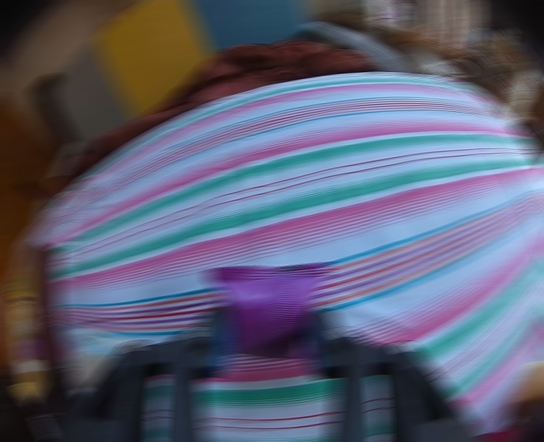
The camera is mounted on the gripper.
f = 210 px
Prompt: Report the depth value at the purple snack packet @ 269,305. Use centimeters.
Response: approx. 9.0 cm

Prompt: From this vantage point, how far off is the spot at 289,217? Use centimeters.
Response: approx. 15.8 cm

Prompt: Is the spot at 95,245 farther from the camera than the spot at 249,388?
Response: yes

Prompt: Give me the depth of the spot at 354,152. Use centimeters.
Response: approx. 16.8 cm

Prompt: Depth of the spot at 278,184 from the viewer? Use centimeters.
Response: approx. 17.2 cm

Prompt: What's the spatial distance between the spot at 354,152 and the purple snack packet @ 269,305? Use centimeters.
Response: approx. 15.6 cm

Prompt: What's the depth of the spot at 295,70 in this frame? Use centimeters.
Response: approx. 33.0 cm

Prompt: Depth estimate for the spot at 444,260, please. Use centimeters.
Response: approx. 11.6 cm

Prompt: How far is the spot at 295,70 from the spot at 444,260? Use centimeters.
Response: approx. 43.1 cm

